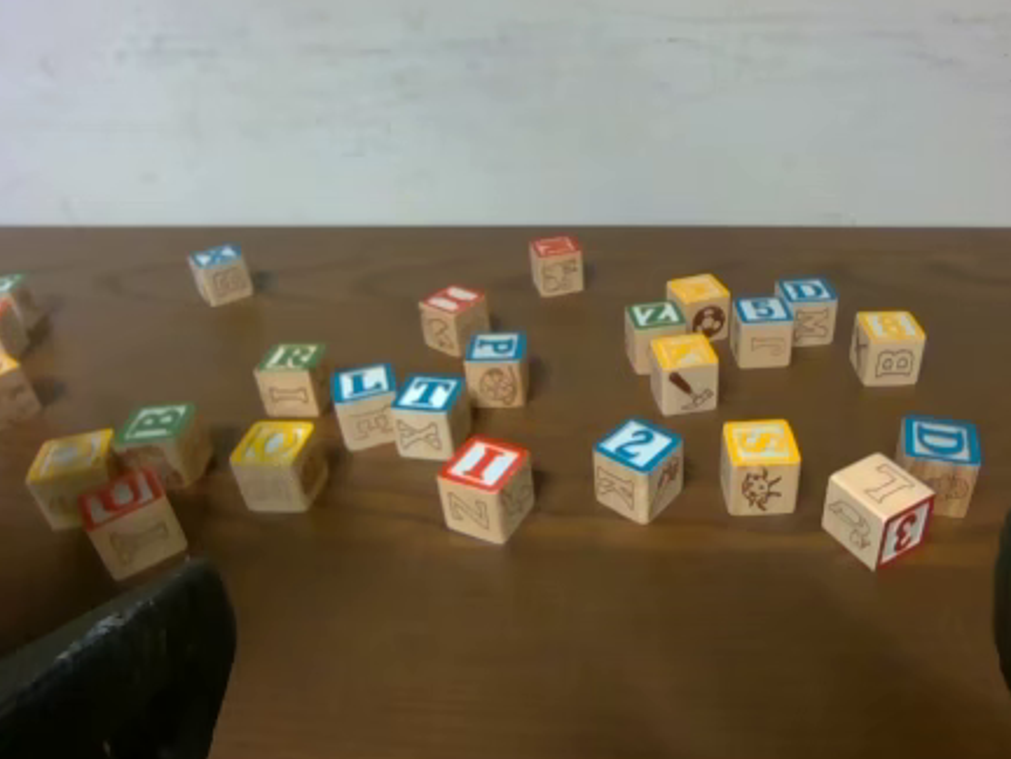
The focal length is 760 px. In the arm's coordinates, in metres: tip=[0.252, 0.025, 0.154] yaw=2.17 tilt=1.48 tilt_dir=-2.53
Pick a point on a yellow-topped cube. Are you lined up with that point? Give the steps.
Yellow-topped cube: at (71, 469)
Spot straight below the gripper: below the image
Gap right in the image ≈ -0.243 m
Gap up in the image ≈ 0.192 m
Image right, in the arm's axes = (cos(yaw), sin(yaw)) = (cos(2.17), sin(2.17)) = (-0.564, 0.826)
Image up, in the arm's axes = (-sin(yaw), cos(yaw)) = (-0.826, -0.564)
Move = gap right × image right + gap up × image up = -0.243 × (-0.564, 0.826) + 0.192 × (-0.826, -0.564) = (-0.022, -0.309) m
Target = tip + move = (0.252, 0.025) + (-0.022, -0.309) = (0.230, -0.284) m
Distance to move = √((-0.022)² + (-0.309)²) = 0.310 m
Lined up (within 0.02 m)? 0.310 ≥ 0.02, so no
